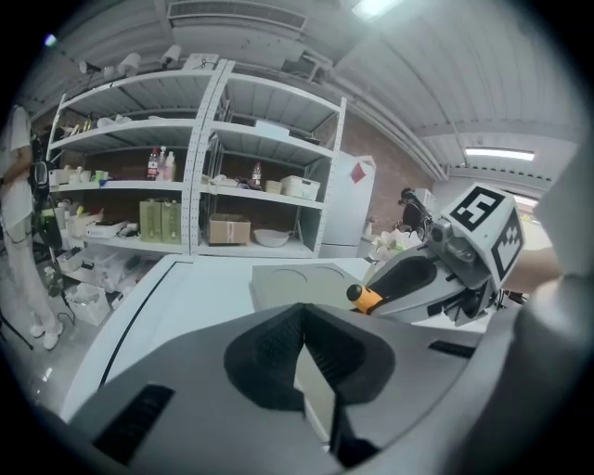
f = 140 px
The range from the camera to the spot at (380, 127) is 66.9 inches.
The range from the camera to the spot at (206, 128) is 26.2 inches.
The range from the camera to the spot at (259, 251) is 40.4 inches.
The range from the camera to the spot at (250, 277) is 13.9 inches.
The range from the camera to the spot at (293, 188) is 38.8 inches.
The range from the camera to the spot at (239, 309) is 9.4 inches.
